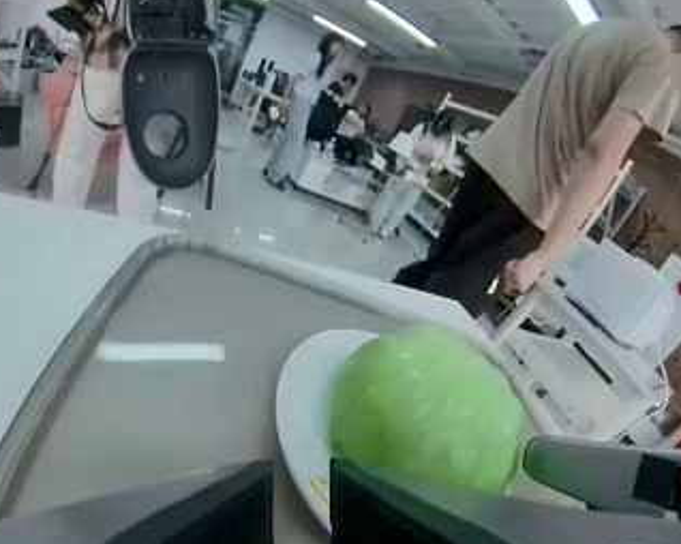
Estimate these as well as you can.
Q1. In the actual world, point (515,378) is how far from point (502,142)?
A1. 84 cm

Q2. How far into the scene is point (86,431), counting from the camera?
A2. 9 cm

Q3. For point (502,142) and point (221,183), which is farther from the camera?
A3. Point (221,183)

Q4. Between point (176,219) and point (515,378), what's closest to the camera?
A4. Point (515,378)

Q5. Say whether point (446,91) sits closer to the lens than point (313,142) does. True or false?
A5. False

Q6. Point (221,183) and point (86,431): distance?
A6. 268 cm

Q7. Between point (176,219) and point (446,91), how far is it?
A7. 496 cm

